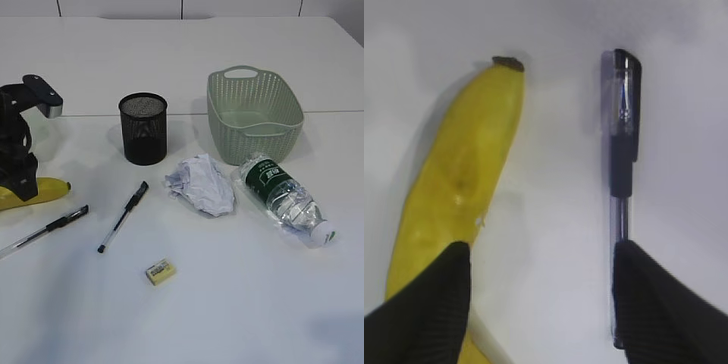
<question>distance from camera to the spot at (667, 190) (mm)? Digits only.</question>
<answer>186</answer>
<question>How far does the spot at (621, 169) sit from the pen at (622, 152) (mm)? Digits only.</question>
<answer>9</answer>
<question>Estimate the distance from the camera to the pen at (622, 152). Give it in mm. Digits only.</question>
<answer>175</answer>
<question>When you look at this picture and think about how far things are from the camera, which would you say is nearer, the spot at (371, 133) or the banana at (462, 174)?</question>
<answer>banana at (462, 174)</answer>
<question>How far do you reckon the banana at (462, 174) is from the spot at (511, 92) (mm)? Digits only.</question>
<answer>40</answer>
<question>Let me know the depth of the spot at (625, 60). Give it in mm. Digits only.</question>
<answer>167</answer>
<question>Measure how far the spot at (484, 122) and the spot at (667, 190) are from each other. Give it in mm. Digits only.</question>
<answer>96</answer>
